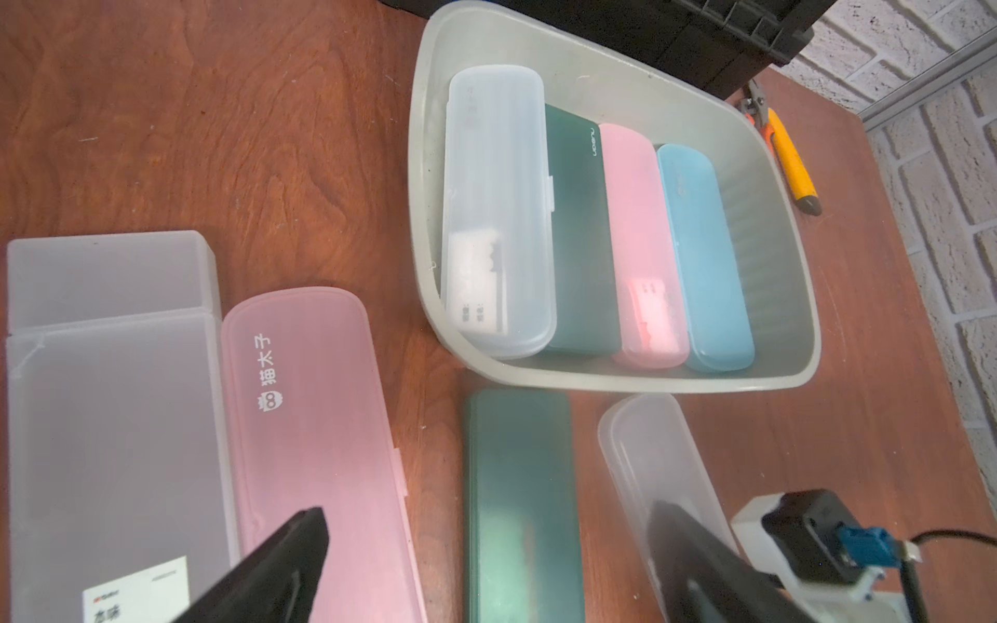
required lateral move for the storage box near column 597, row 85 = right
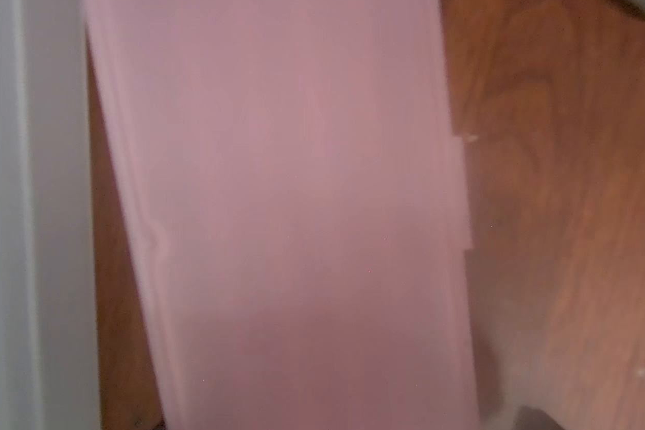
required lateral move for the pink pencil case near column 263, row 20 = left
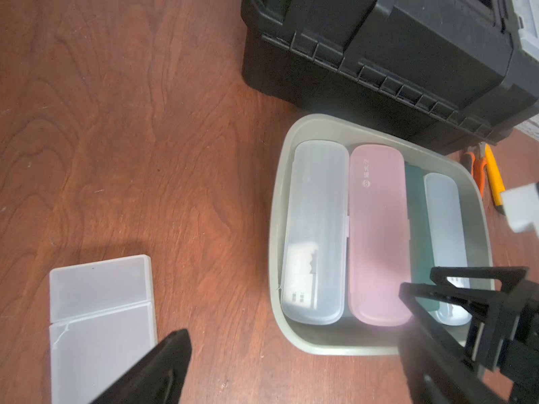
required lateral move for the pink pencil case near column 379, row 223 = right
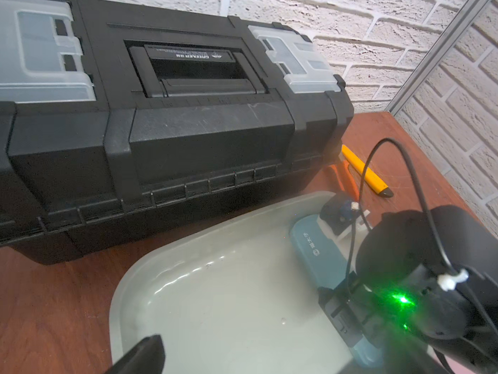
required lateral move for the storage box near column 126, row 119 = left
